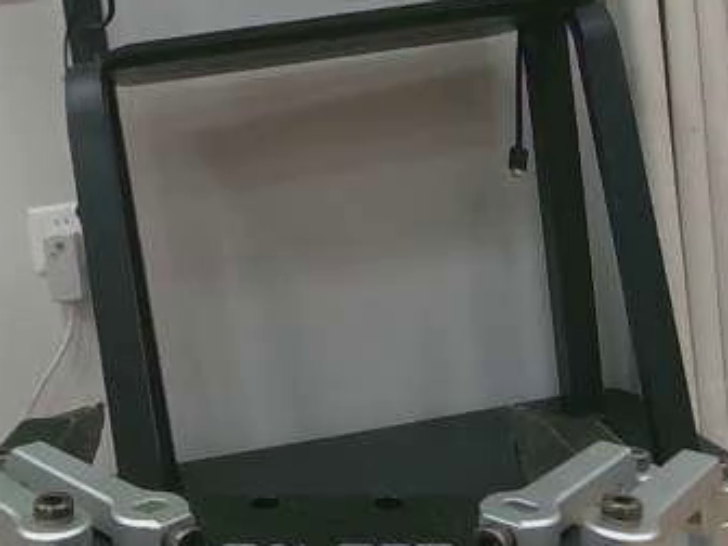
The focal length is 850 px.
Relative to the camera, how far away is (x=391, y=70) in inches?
42.57

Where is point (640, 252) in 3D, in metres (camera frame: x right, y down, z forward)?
(0.270, -0.022, 0.873)

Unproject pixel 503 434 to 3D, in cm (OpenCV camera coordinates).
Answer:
(16.5, 19.3, 105.9)

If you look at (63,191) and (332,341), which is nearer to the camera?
(63,191)

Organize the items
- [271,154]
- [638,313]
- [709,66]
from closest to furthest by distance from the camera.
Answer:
[638,313] → [709,66] → [271,154]

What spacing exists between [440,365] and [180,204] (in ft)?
1.330

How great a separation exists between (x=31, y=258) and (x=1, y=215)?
0.220 feet

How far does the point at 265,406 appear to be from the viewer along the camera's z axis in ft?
3.702

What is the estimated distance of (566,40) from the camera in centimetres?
99.3

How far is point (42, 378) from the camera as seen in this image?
1.076 metres

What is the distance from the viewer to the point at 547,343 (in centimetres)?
117.8

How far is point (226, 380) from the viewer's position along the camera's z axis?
111.4 centimetres

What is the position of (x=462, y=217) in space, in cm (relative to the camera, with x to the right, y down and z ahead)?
(12.6, -7.4, 113.0)

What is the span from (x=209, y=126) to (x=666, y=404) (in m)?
0.608

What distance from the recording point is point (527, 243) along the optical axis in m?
1.150

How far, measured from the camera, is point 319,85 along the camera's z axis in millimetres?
1069

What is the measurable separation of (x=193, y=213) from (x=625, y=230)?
51.6 centimetres

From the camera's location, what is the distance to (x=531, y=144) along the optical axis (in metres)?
1.103

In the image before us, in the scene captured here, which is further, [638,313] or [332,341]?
[332,341]

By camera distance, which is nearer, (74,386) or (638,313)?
(638,313)

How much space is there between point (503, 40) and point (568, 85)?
139 mm

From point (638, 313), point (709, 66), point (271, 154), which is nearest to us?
point (638, 313)

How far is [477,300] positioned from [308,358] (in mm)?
237
